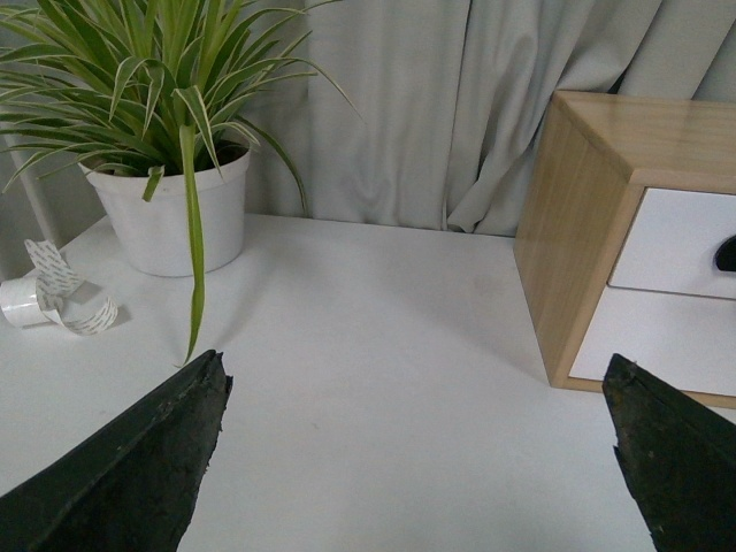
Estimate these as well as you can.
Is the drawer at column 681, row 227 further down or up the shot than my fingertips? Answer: up
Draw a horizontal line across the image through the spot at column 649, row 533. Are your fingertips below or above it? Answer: above
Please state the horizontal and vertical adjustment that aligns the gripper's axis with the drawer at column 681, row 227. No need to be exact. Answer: 8in right; 2in down
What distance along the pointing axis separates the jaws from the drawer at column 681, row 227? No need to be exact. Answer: 9in
